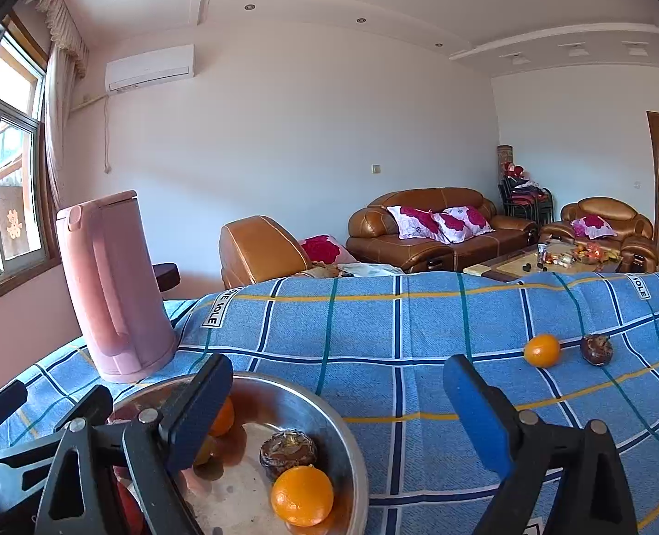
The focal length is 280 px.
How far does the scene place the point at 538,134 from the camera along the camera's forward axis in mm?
2946

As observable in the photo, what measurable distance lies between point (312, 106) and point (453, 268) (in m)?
1.920

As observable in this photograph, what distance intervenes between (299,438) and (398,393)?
0.104 meters

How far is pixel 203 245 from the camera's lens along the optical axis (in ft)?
7.192

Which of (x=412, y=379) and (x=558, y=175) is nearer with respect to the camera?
(x=412, y=379)

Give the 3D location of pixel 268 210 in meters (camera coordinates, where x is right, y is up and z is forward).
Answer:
(-0.529, 0.490, 2.376)

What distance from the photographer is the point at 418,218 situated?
90.53 inches

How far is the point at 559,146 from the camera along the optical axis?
2.693 meters

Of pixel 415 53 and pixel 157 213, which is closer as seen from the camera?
pixel 157 213

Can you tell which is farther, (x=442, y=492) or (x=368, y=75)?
(x=368, y=75)

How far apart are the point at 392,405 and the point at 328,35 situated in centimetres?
325.5

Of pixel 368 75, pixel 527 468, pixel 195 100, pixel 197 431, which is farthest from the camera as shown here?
pixel 368 75

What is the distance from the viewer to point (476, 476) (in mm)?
131

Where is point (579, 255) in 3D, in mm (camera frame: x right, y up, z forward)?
(1635, 100, 1318)

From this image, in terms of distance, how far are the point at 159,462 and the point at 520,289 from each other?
13.71 inches

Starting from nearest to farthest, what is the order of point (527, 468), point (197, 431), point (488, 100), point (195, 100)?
point (527, 468) → point (197, 431) → point (195, 100) → point (488, 100)

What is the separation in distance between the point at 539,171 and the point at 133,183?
15.893 ft

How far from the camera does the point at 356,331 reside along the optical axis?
306 mm

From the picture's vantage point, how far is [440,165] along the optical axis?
3107 mm

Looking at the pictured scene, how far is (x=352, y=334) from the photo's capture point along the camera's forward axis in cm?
30.6

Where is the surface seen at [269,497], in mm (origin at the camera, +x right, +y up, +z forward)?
(-41, -153, 140)

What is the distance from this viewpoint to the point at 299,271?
1.180 meters

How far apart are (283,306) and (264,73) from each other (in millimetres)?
2578
